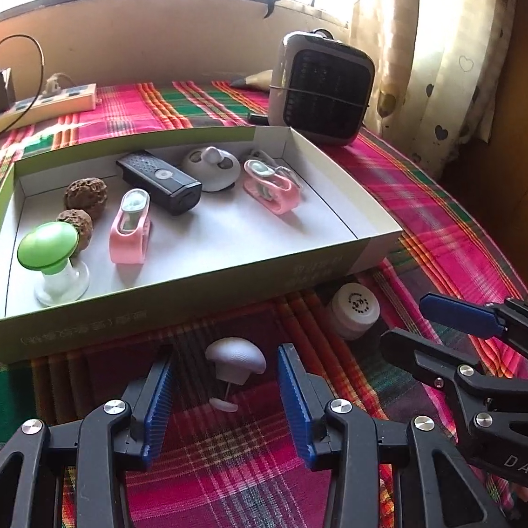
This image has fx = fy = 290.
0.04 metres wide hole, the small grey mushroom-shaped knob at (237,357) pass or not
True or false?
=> True.
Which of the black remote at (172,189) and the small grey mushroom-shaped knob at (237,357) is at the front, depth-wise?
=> The small grey mushroom-shaped knob.
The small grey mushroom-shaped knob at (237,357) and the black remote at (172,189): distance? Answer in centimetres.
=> 11.1 centimetres.
